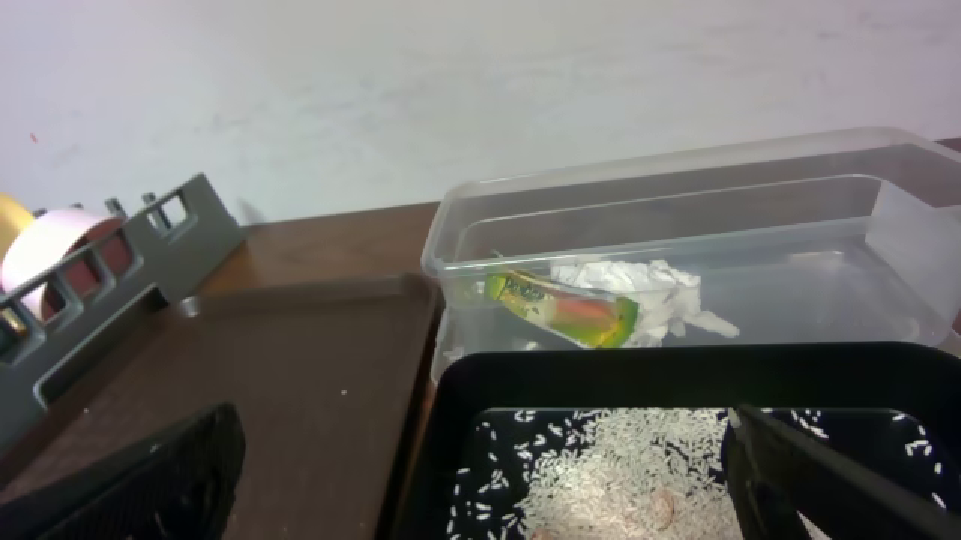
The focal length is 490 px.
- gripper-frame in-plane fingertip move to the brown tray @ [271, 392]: 15.8 cm to the left, 16.8 cm down
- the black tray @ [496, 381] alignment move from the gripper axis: 1.2 cm to the right, 12.4 cm down
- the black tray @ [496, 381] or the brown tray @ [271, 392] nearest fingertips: black tray
